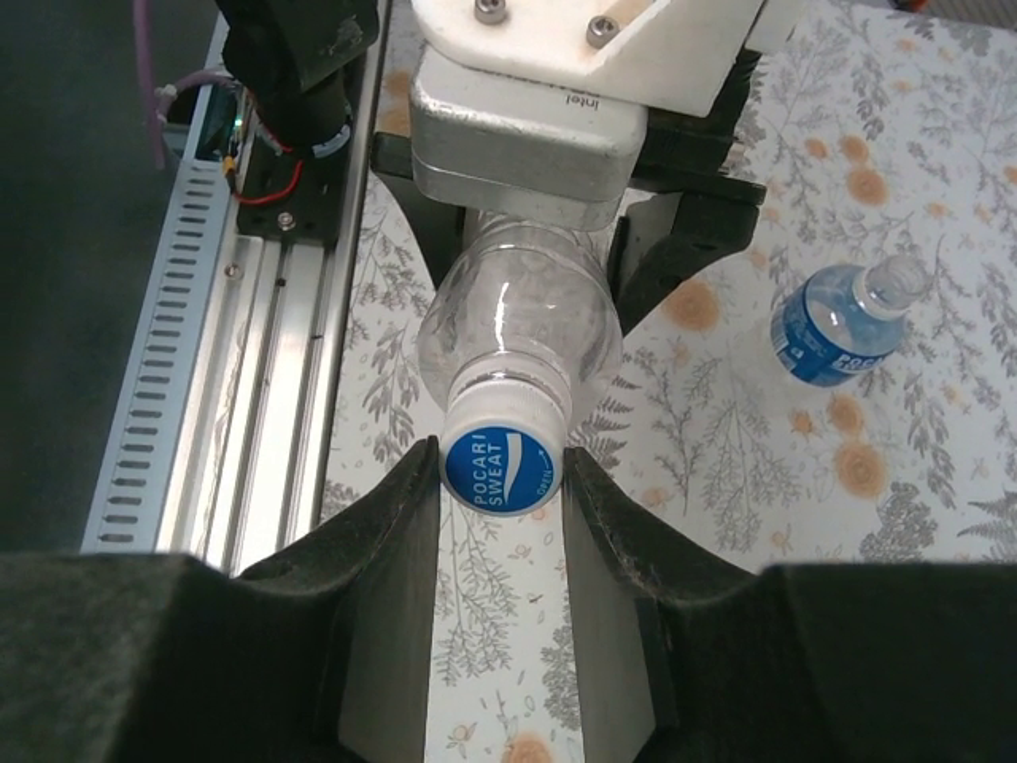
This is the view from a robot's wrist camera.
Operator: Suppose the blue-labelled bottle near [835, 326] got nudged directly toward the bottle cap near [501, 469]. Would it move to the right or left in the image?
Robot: left
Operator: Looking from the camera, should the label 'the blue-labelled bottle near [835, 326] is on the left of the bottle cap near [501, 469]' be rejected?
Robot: yes
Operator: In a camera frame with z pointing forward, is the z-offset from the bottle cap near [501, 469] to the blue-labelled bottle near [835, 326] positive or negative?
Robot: positive
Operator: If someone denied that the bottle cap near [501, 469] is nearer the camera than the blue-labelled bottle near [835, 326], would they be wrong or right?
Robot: wrong
